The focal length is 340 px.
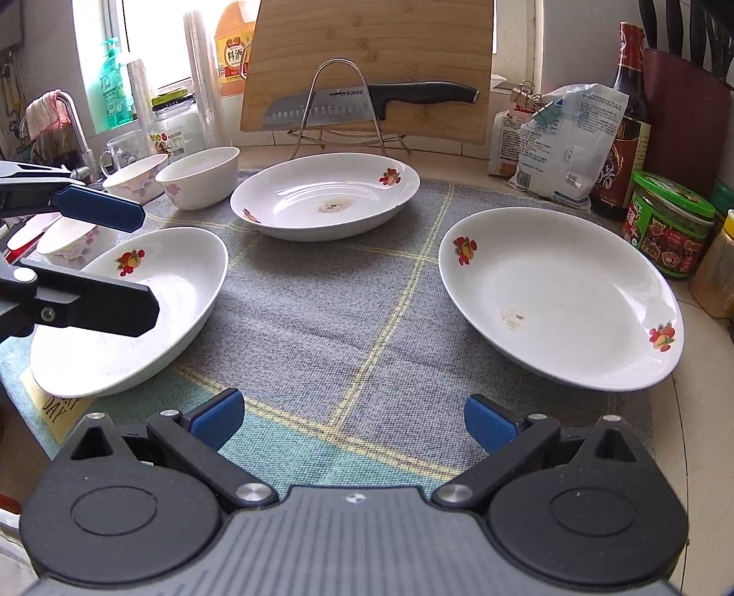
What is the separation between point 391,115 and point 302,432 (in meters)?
0.363

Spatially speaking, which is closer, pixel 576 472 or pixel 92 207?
pixel 576 472

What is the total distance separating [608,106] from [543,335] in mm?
270

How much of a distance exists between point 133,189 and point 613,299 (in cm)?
54.1

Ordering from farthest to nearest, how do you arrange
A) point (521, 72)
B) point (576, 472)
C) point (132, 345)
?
1. point (521, 72)
2. point (132, 345)
3. point (576, 472)

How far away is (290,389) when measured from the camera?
0.586 ft

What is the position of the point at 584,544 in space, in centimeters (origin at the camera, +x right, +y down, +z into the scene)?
(3.6, 3.6, 3.5)

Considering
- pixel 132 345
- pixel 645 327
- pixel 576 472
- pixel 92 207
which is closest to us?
pixel 576 472

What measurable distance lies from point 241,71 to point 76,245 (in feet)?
1.400

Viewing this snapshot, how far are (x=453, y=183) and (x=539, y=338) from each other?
0.246 metres

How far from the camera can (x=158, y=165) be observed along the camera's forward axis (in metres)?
0.379

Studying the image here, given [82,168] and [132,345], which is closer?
[132,345]

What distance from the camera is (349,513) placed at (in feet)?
0.161

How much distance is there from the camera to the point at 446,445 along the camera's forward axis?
14.9cm

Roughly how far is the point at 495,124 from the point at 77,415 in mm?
502

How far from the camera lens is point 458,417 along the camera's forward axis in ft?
0.520

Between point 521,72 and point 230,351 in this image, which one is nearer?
point 230,351

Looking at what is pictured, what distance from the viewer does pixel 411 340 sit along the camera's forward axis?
0.645 ft

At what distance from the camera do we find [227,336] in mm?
209

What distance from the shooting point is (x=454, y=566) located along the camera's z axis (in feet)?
0.118

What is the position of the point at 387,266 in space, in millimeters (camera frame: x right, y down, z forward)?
(24, -35, 251)

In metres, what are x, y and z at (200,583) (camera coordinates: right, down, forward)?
(-0.020, 0.035, 0.031)

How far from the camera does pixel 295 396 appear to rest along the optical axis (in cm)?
17.5
